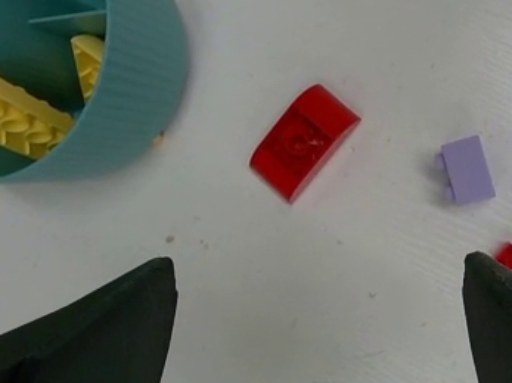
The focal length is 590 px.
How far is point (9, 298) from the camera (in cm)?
38.6
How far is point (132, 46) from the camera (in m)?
0.273
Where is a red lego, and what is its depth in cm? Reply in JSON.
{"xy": [315, 125], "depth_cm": 31.3}
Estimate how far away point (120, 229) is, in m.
0.365
